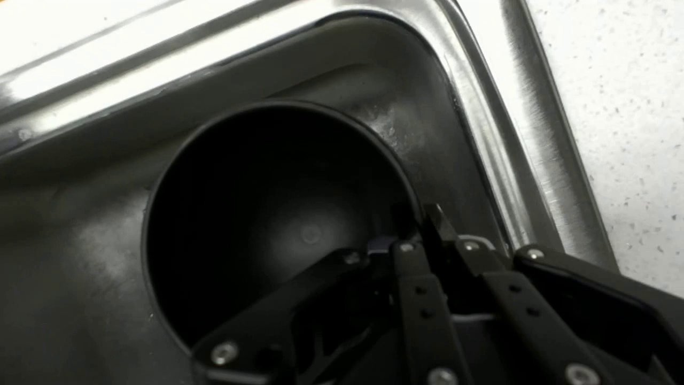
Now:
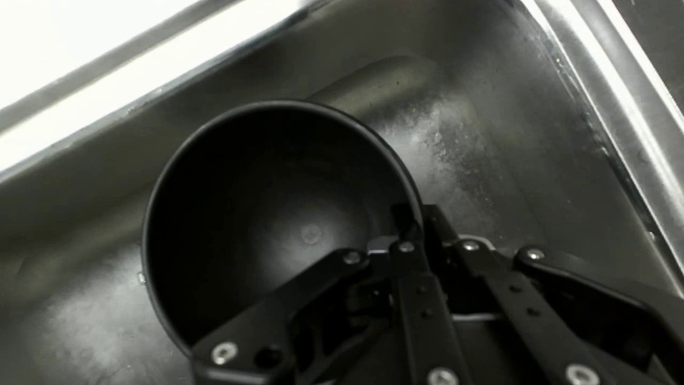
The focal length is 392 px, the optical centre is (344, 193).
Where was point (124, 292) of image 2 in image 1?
[132, 223]
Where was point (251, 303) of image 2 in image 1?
moved
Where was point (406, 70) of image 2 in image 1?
[369, 75]
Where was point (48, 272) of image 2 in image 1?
[74, 201]
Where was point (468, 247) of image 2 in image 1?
on the gripper
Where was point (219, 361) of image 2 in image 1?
on the gripper
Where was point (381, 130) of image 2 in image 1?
hidden
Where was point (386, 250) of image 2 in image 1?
on the gripper
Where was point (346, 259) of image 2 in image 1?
on the gripper
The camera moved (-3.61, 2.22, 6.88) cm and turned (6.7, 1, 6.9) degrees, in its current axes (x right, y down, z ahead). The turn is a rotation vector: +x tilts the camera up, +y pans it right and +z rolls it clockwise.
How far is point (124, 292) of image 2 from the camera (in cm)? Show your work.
In image 1: (132, 223)
Lens distortion: small
Without the rotation = (132, 223) rotated by (-6.7, -1, -6.9) degrees = (127, 297)
Shift in y = 297 − 292 = 5 px, too small to triangulate
Depth by eye ≈ 29.3 cm
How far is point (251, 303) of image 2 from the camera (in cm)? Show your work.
In image 1: it moved, so can't triangulate
Depth by eye ≈ 19.4 cm
